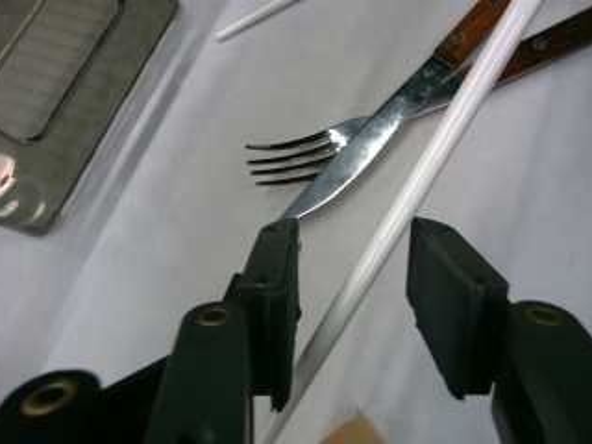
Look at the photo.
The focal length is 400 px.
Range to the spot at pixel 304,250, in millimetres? 173 mm
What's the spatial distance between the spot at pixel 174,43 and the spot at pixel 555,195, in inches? 8.0 in
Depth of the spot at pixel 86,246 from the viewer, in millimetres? 193 mm
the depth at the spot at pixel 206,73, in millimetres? 213 mm
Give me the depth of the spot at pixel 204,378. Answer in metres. 0.056 m
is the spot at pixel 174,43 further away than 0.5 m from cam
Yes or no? no
